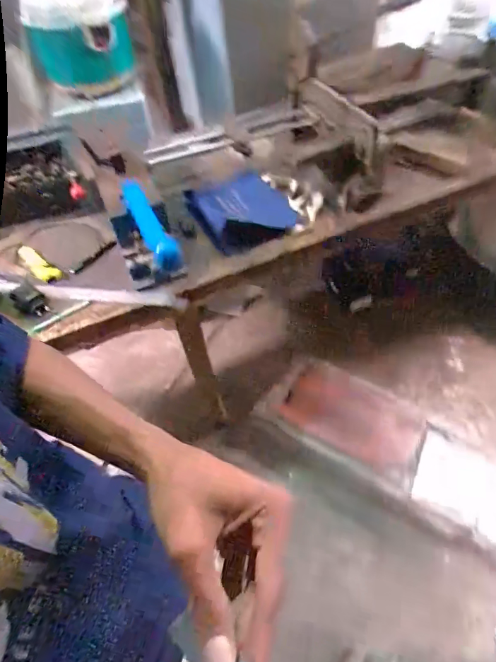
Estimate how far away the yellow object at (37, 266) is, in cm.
90.1
